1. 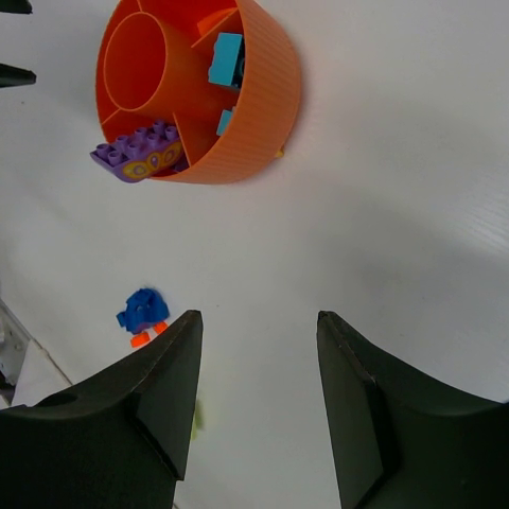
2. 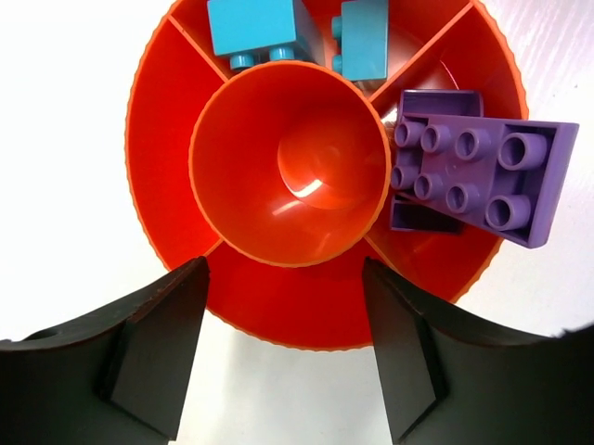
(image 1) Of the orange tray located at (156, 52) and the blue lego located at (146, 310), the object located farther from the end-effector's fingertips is the blue lego.
